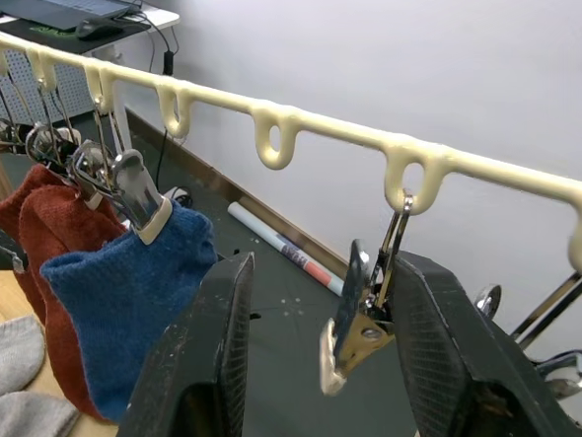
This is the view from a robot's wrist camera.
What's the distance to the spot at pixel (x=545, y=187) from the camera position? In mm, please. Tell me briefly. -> The z-distance from the camera to the spot at pixel (x=545, y=187) is 70 millimetres.
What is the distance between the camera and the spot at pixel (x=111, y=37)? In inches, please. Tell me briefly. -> The spot at pixel (x=111, y=37) sits 36.5 inches from the camera.
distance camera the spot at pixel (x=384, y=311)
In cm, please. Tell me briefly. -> The spot at pixel (x=384, y=311) has a depth from the camera of 10.7 centimetres.
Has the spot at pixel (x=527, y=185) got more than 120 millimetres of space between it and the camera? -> no
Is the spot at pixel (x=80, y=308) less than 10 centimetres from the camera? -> no
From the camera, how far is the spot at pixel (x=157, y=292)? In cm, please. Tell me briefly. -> The camera is separated from the spot at pixel (x=157, y=292) by 18.6 centimetres.
